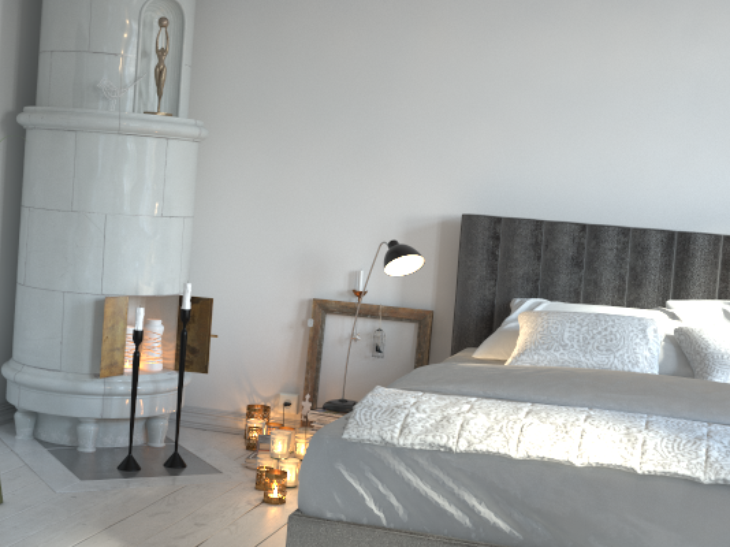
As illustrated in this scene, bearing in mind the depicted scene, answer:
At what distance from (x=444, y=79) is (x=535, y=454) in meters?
2.53

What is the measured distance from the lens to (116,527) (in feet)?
12.6

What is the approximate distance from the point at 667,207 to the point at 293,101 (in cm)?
163

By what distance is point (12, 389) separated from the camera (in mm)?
4862

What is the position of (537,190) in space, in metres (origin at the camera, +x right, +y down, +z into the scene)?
(0.71, -0.34, 4.97)

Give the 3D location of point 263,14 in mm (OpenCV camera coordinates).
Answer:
(-444, -1128, 5245)

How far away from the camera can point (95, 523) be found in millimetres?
3854

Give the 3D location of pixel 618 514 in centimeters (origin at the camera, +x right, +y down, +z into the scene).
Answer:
(57, 54, 274)

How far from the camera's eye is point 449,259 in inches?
200

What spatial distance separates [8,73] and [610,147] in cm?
249

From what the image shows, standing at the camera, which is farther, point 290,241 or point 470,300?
point 290,241

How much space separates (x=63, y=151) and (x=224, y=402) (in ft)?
4.53

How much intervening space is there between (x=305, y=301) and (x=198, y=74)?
1.11 meters

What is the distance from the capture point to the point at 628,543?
8.98ft

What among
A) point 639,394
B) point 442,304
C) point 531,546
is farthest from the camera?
point 442,304

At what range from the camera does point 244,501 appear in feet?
13.9

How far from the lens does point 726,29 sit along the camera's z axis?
4743 millimetres

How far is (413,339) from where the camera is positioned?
5140mm

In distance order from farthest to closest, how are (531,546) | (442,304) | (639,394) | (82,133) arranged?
(442,304), (82,133), (639,394), (531,546)

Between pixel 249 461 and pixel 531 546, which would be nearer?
pixel 531 546

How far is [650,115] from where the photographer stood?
4837 millimetres

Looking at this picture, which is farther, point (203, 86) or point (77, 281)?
point (203, 86)

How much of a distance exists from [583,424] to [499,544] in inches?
13.7
